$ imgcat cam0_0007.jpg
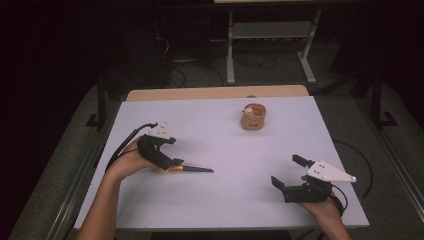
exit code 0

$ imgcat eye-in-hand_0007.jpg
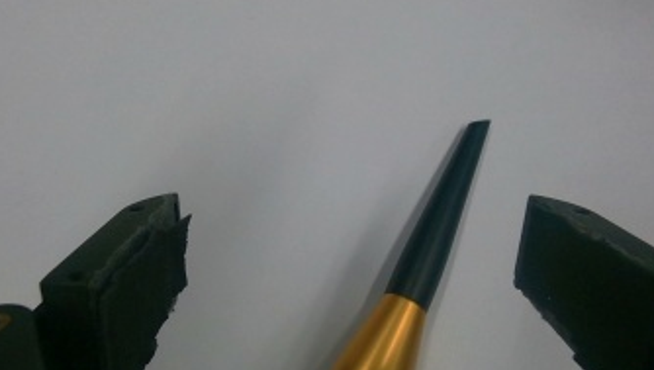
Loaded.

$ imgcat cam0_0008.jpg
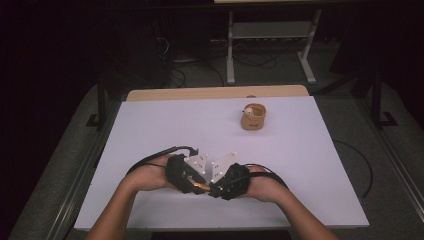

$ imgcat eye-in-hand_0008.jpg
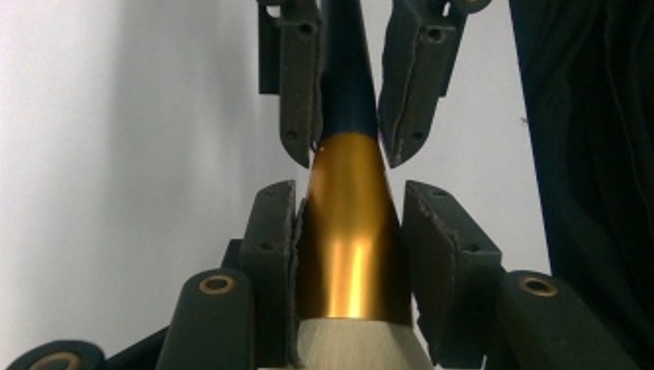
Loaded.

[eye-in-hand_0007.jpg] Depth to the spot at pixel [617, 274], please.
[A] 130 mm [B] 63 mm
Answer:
B
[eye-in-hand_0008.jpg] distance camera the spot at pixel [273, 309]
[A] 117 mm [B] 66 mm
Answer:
B
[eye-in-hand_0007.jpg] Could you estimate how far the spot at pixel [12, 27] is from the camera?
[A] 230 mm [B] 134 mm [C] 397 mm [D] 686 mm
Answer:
A
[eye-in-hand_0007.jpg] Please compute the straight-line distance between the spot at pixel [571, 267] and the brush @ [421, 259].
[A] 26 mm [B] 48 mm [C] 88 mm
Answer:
C
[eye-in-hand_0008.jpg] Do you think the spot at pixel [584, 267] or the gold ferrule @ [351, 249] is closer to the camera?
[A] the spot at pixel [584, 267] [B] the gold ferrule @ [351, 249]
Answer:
B
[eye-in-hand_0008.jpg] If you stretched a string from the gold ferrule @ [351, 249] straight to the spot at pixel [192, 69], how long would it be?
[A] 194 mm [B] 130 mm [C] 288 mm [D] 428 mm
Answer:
B
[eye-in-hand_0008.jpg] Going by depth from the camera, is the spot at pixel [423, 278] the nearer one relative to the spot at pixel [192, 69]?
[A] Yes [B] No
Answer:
A
